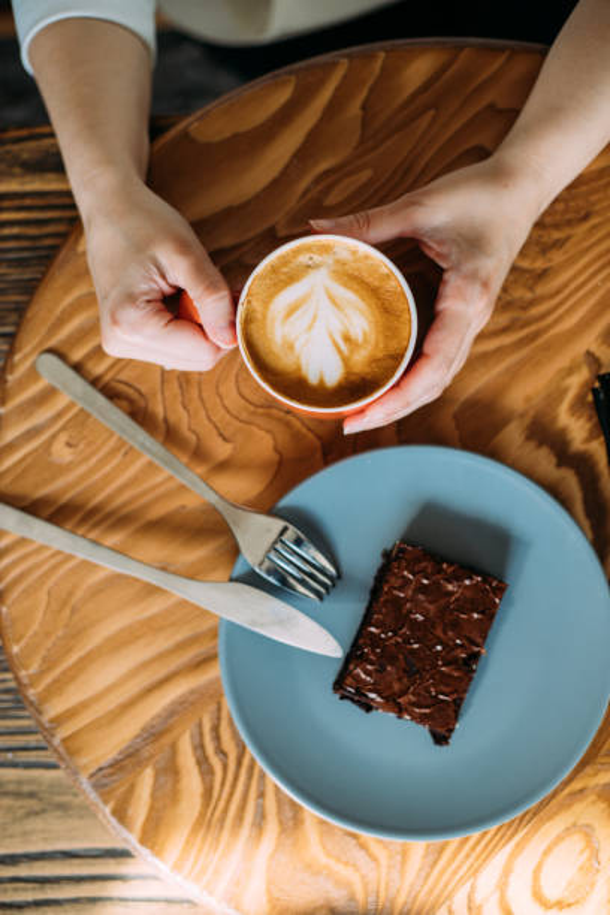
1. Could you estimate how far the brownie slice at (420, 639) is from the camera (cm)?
44.8
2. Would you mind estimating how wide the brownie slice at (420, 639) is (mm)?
61
